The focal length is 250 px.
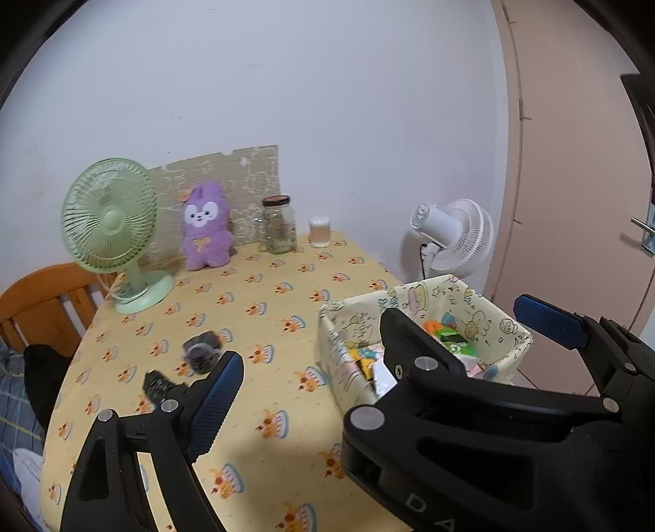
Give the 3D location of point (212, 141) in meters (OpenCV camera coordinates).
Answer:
(-0.315, -0.386, 0.538)

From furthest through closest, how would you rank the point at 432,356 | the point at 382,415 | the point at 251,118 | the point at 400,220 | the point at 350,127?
the point at 400,220, the point at 350,127, the point at 251,118, the point at 432,356, the point at 382,415

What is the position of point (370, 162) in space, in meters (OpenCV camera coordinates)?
(0.129, -0.398, 0.731)

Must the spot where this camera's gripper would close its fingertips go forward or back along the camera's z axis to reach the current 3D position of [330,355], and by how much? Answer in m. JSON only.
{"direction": "forward", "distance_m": 0.116}

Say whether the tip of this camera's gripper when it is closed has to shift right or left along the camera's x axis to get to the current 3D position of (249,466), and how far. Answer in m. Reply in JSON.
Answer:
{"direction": "left", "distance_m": 0.083}

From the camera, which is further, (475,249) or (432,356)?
(475,249)

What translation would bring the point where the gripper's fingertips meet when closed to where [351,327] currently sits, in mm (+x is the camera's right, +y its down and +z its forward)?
(25, 13, 162)

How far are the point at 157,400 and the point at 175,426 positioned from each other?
0.835 ft

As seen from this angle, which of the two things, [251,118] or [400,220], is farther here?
[400,220]

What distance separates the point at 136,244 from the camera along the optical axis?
1.247 ft

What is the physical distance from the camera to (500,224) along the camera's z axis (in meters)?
1.03

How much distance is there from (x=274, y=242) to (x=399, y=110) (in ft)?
1.98

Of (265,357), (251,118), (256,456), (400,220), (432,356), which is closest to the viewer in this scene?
(432,356)

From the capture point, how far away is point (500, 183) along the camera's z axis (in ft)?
3.07

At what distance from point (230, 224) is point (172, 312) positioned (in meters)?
0.34

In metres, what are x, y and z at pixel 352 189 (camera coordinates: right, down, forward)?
(0.071, -0.309, 0.757)

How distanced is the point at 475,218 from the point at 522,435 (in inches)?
31.91

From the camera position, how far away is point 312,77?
534 millimetres

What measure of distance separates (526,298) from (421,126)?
845 millimetres

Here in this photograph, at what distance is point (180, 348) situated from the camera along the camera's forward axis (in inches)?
13.68

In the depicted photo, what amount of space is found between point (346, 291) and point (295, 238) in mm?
248

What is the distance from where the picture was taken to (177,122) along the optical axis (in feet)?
1.54

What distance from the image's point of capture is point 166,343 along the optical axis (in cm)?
35.7

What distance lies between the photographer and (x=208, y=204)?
1.828 feet

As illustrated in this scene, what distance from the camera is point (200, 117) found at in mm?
489

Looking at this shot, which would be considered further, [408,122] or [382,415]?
[408,122]

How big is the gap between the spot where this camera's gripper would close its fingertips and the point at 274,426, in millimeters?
179
